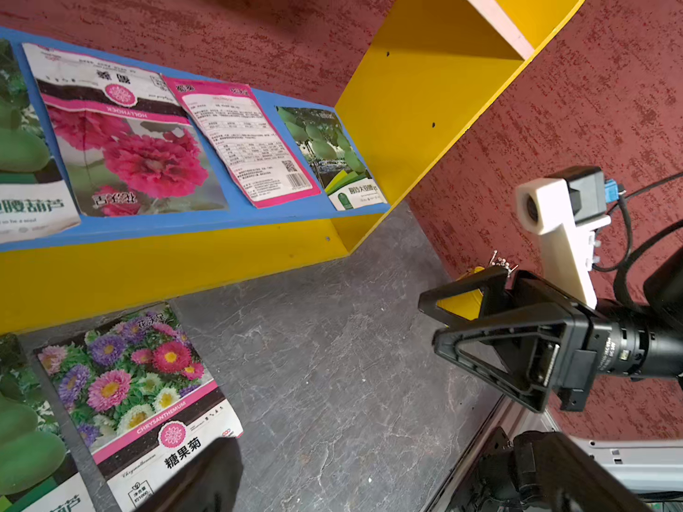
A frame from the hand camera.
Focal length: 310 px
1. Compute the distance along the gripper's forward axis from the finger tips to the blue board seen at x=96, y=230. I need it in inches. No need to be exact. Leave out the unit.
6
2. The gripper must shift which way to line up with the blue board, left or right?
left
